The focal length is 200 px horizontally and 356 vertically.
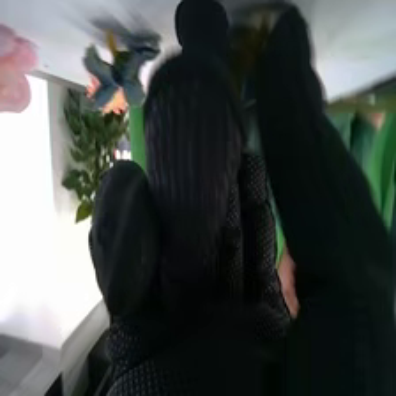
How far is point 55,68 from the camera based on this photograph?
157 millimetres

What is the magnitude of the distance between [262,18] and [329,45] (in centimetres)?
5.4

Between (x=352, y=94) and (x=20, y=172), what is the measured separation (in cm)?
302.0

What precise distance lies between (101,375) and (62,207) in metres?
2.09

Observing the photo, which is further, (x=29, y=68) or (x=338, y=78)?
(x=338, y=78)

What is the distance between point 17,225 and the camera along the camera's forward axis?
2.39 meters

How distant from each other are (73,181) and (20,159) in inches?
20.79

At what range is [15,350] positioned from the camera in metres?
2.87

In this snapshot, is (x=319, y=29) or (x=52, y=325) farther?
(x=52, y=325)

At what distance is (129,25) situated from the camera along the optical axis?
100mm

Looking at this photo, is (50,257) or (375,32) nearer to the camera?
(375,32)

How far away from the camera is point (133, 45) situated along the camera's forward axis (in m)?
0.12

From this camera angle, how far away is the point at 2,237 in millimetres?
2426

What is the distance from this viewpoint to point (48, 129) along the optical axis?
218.5cm

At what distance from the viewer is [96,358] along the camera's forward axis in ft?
11.91

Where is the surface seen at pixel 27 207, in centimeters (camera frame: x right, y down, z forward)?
(-205.2, 7.3, 235.0)

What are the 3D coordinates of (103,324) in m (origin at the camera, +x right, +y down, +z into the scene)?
(-1.935, 1.438, 3.971)
